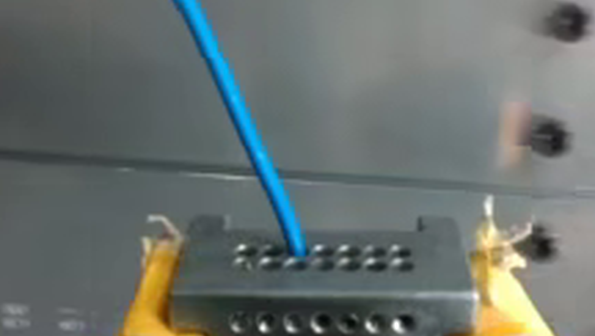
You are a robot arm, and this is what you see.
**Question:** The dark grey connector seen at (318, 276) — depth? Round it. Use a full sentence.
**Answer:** The distance from the camera to the dark grey connector seen at (318, 276) comes out to 12 cm.

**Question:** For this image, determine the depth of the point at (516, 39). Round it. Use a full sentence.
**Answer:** Along the camera's viewing axis, the point at (516, 39) is 22 cm out.

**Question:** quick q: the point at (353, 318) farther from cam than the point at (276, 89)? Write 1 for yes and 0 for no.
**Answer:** 0

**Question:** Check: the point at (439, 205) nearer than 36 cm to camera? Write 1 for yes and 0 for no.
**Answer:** 1

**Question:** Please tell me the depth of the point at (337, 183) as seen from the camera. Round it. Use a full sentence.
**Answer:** The distance between the lens and the point at (337, 183) is 24 cm.

